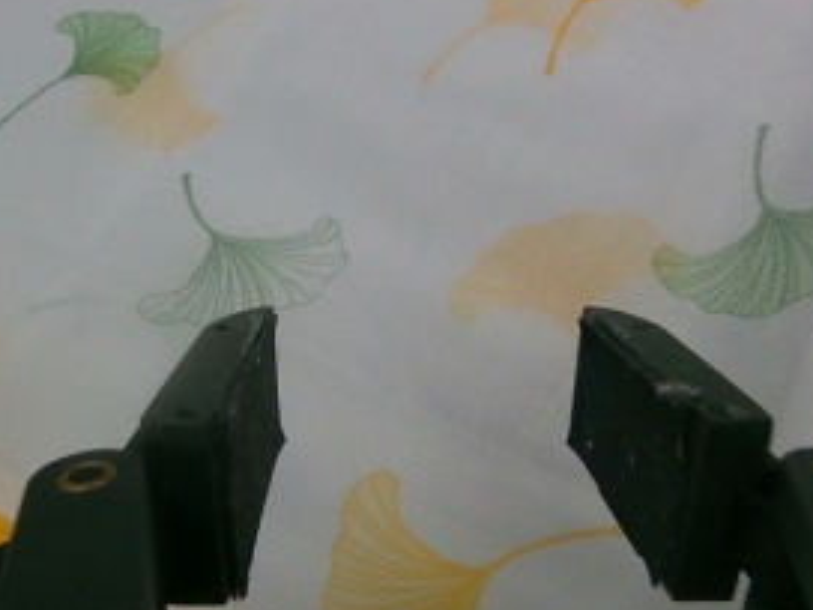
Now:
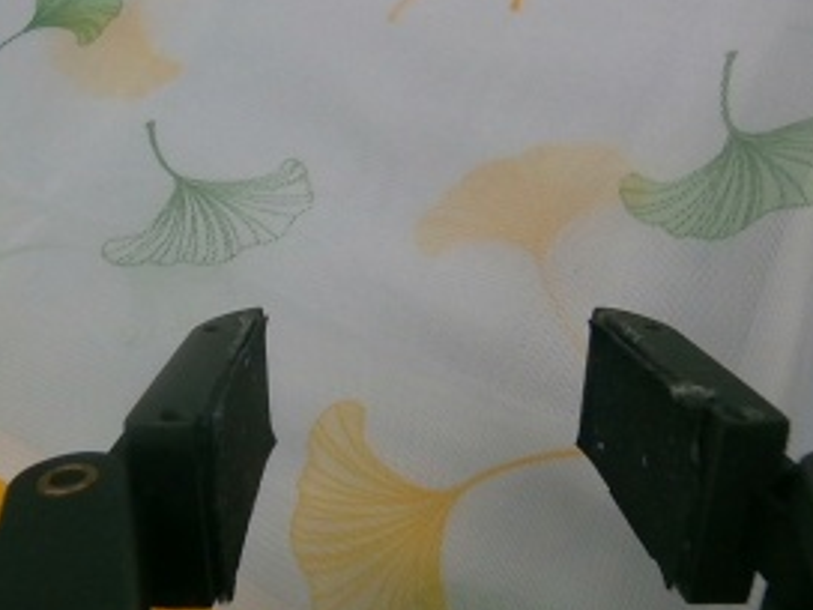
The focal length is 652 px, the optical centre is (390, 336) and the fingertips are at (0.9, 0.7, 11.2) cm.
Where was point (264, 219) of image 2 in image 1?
[299, 280]
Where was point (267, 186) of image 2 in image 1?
[302, 245]
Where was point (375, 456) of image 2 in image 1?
[408, 528]
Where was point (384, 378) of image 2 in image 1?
[418, 448]
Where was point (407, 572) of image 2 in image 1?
out of view
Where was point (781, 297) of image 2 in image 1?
out of view
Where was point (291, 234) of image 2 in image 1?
[326, 296]
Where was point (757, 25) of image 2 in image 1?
[789, 99]
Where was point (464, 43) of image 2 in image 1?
[498, 105]
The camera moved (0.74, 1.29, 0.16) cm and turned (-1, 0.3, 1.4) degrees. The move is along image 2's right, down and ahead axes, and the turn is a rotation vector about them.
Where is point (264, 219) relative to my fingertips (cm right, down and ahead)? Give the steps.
Same point in image 1: (299, 280)
Lens distortion: small
Without the rotation = (299, 280) rotated by (1, -0.3, -1.4) degrees = (294, 271)
Shift in y = 271 - 219 = 52 px
Pixels from centre = 271 - 336 = -65 px
Depth = (focal length * move down - pixels from centre * move ahead) / shift = (652 * 1.29 - (-65) * 0.16) / 52 = (841.08 - (-10.4)) / 52 = 851.48 / 52 = 16.4 cm
Right of the camera = (x - centre x) * depth / focal length = (264 - 390) * 16.4 / 652 = -3.2 cm
Down from the camera = (y - centre y) * depth / focal length = (219 - 336) * 16.4 / 652 = -2.9 cm
Offset = (right, down, depth) - fingertips = (-3.2, -2.9, 16.4) - (0.9, 0.7, 11.2) = (-4.1, -3.6, 5.2) cm
If I closed now, would that point be between the fingertips? no
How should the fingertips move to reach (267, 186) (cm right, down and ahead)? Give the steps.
Same point in image 1: (302, 245)
Lens distortion: small
Without the rotation = (302, 245) rotated by (1, -0.3, -1.4) degrees = (296, 236)
Shift in y = 236 - 186 = 50 px
Pixels from centre = 236 - 336 = -100 px
Depth = (focal length * move down - pixels from centre * move ahead) / shift = (652 * 1.29 - (-100) * 0.16) / 50 = (841.08 - (-16)) / 50 = 857.08 / 50 = 17.1 cm
Right of the camera = (x - centre x) * depth / focal length = (267 - 390) * 17.1 / 652 = -3.2 cm
Down from the camera = (y - centre y) * depth / focal length = (186 - 336) * 17.1 / 652 = -3.9 cm
Offset = (right, down, depth) - fingertips = (-3.2, -3.9, 17.1) - (0.9, 0.7, 11.2) = (-4.1, -4.6, 5.9) cm
If I closed now, would that point be between the fingertips? no
